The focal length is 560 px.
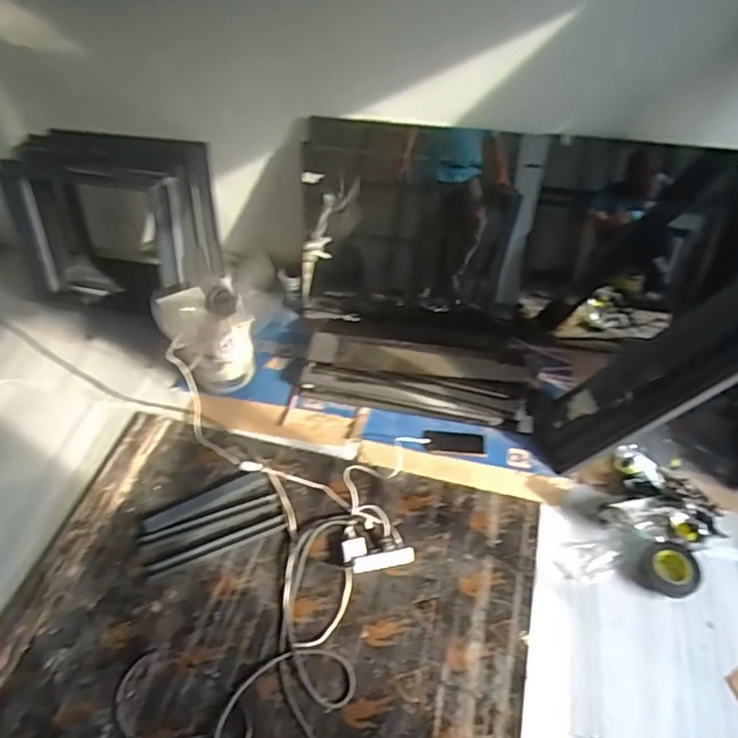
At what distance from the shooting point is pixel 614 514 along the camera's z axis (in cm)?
146.1

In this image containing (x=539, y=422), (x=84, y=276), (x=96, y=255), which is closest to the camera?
(x=539, y=422)

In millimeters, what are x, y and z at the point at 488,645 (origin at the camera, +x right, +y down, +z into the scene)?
(273, 635, 1295)

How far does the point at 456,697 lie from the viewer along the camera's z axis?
48.50 inches

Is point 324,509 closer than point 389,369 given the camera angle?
Yes

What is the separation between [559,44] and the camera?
140.5 cm

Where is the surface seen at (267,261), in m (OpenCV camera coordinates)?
(-0.395, -0.420, 2.200)

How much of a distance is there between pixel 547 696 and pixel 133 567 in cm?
102.0

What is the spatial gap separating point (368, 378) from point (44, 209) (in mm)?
1284

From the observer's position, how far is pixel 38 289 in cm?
208.7

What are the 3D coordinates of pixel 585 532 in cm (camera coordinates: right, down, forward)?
(56.3, 42.5, 146.8)

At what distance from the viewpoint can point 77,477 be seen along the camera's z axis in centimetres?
165.9

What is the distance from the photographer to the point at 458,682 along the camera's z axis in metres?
1.249

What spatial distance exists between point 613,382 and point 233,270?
146.7cm

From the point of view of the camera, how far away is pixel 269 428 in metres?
1.729

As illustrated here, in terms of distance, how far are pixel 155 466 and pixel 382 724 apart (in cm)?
90.6

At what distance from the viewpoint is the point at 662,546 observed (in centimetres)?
140.6

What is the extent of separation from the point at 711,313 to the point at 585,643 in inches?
32.78

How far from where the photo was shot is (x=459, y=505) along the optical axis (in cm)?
152.3

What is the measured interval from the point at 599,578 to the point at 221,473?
1038mm

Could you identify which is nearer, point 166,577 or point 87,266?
point 166,577

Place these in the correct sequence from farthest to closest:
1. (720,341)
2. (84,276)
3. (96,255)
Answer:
(96,255) → (84,276) → (720,341)
